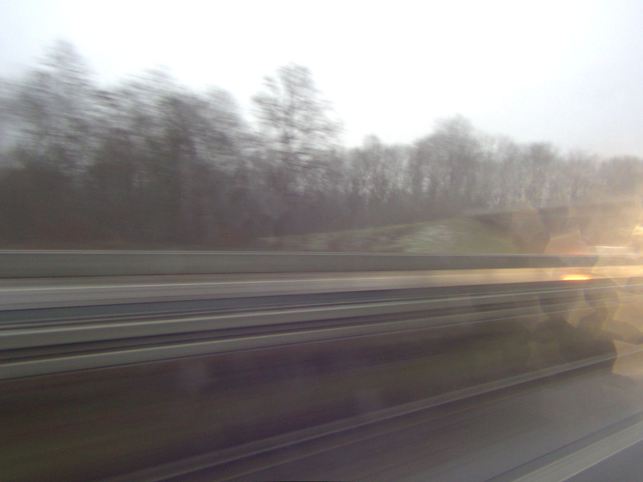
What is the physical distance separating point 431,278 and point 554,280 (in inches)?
131

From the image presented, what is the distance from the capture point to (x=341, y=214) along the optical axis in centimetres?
7871

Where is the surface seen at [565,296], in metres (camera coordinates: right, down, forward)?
(3.95, 0.87, 6.56)

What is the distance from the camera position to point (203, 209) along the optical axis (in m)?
45.1

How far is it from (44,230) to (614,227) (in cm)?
4803

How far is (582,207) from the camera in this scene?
41061mm

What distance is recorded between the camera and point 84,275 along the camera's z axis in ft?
9.81

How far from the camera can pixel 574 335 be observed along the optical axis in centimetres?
584

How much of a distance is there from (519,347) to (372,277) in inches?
85.8

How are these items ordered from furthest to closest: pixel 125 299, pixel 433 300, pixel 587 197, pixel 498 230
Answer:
pixel 498 230
pixel 587 197
pixel 433 300
pixel 125 299

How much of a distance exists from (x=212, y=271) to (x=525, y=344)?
4.25 meters

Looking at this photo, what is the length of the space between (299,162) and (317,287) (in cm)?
5372

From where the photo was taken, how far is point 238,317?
3.38 m

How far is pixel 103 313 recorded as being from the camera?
351 centimetres

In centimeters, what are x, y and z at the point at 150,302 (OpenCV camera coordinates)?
(-158, 55, 361)

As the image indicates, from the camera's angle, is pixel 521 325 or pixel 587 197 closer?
pixel 521 325

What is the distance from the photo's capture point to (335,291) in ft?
16.1

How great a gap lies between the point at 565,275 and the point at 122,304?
24.0 ft

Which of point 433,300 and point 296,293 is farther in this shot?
point 433,300

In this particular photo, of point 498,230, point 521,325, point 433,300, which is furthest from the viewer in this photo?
point 498,230

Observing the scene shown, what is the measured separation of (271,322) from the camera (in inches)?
145

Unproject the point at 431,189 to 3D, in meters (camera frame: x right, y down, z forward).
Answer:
(11.49, -5.24, 42.21)

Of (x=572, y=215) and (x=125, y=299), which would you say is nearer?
(x=125, y=299)
